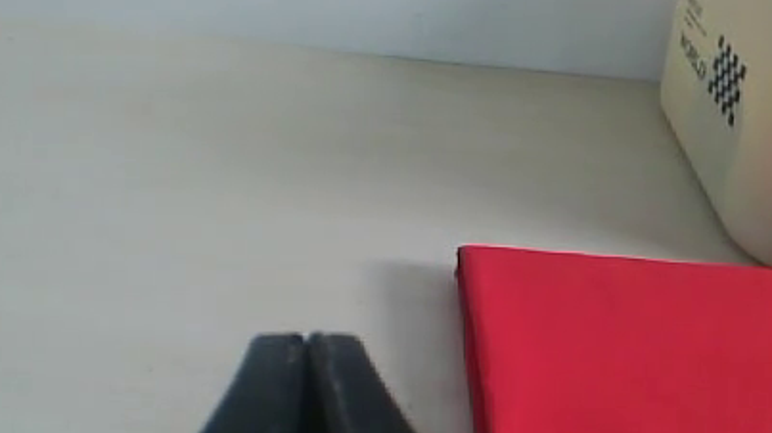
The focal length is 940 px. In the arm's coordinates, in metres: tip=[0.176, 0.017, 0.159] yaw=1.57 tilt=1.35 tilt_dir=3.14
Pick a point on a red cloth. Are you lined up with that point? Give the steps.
Red cloth: at (732, 409)
Spot straight below the gripper: below the picture
Gap right in the picture ≈ 0.169 m
Gap up in the picture ≈ 0.173 m
Picture right, in the arm's axes = (cos(yaw), sin(yaw)) = (cos(1.57), sin(1.57)) = (0.001, 1.000)
Picture up, in the arm's axes = (-sin(yaw), cos(yaw)) = (-1.000, 0.001)
Move = gap right × picture right + gap up × picture up = 0.169 × (0.001, 1.000) + 0.173 × (-1.000, 0.001) = (-0.173, 0.169) m
New position = tip + move = (0.176, 0.017) + (-0.173, 0.169) = (0.003, 0.186) m
Distance to move = √((-0.173)² + 0.169²) = 0.242 m
Lined up (within 0.02 m)? 0.242 ≥ 0.02, so no
